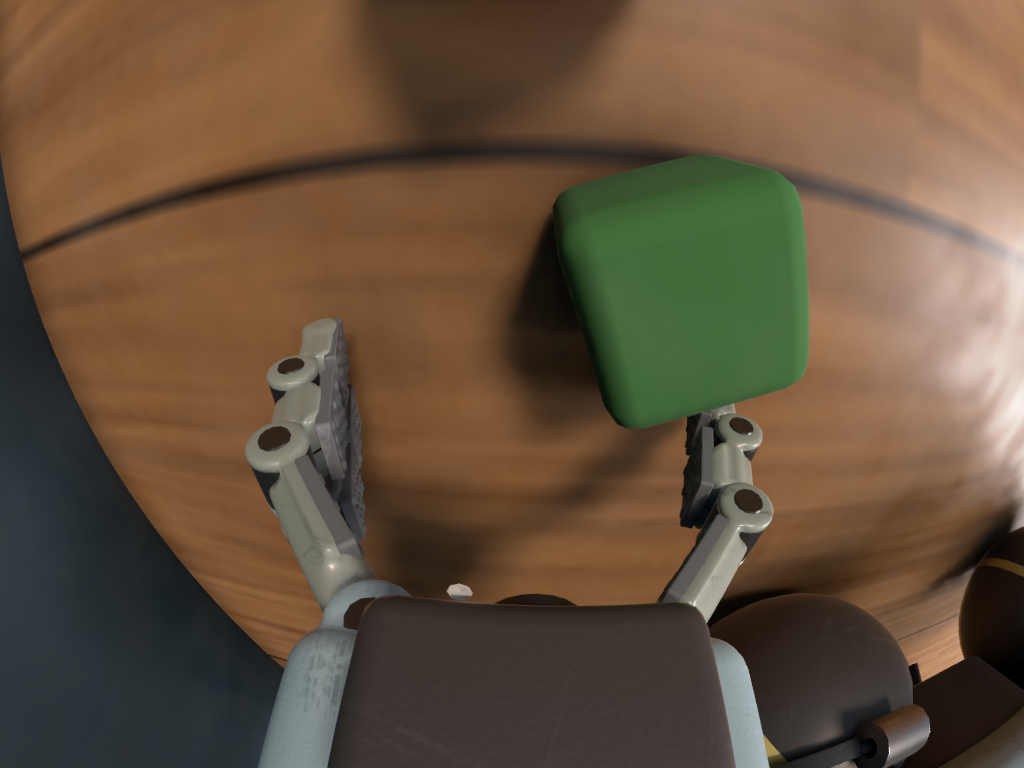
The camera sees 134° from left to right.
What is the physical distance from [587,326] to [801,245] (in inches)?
1.96

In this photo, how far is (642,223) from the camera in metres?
0.07

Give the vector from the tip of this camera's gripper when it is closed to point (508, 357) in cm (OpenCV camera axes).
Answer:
(-0.5, -0.9, 0.9)

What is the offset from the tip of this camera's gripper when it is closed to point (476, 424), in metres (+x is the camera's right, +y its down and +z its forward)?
(-0.018, 0.016, 0.027)

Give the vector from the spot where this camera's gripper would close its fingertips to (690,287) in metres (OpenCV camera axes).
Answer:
(0.032, -0.019, -0.066)

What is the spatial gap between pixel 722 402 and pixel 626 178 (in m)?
0.06

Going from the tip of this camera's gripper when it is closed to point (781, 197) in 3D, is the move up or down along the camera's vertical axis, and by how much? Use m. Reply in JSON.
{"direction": "up", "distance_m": 0.036}

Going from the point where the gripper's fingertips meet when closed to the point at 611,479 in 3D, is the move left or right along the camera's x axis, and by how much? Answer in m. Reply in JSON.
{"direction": "right", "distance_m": 0.040}

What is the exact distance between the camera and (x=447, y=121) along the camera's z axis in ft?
0.37

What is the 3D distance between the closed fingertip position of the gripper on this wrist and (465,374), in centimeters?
2.5

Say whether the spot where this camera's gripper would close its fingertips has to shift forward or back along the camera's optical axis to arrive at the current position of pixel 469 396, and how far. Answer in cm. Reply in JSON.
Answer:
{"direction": "forward", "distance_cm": 2.0}

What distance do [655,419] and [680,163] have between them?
67mm

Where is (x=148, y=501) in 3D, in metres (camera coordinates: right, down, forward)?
(-0.272, 0.088, 0.239)

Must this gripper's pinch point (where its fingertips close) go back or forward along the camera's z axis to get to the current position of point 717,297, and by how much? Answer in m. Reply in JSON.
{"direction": "back", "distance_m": 0.065}

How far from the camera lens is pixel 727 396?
0.09m

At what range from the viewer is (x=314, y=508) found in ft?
0.23

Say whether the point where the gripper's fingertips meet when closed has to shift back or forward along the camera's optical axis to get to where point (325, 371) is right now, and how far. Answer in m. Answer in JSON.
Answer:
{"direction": "back", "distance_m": 0.038}

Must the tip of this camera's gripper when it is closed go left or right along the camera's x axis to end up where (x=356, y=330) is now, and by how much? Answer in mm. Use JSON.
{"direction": "left", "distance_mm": 61}

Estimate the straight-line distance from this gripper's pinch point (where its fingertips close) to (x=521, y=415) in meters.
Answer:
0.03

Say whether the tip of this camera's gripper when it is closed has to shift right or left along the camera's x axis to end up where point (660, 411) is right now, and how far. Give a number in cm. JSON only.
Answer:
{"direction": "right", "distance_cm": 3.1}
